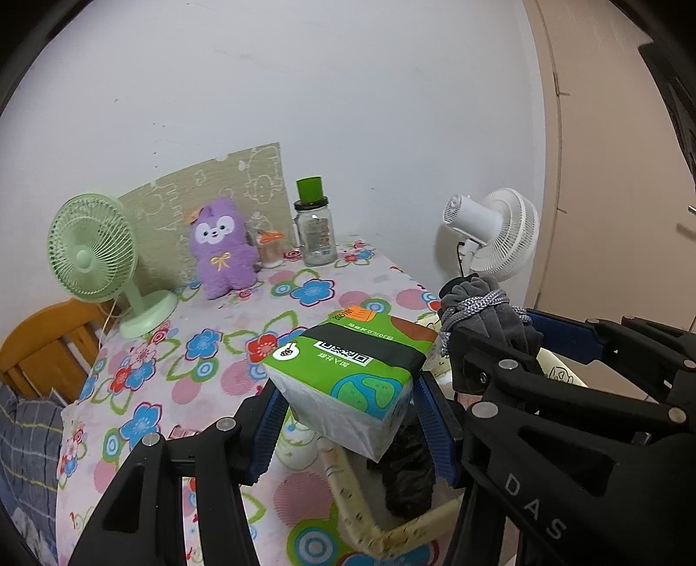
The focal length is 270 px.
(1) camera distance: the purple plush toy @ 222,253 less than the flowered cloth @ 174,383? Return a boolean.
Solution: false
(2) What distance is the surface at 245,267 from the camera at?
Solution: 52.3 cm
(3) I want to know how far the surface at 465,206 is from the camera.
Solution: 61.4 cm
(4) I wonder if the green lid @ 310,190 is further away from the camera than the pale yellow fabric basket @ 392,533. Return a boolean.
Solution: true
(5) How far back from the lens is the surface at 521,225?
Solution: 56.0 cm
(6) distance camera the surface at 460,128
Solution: 65.0 cm
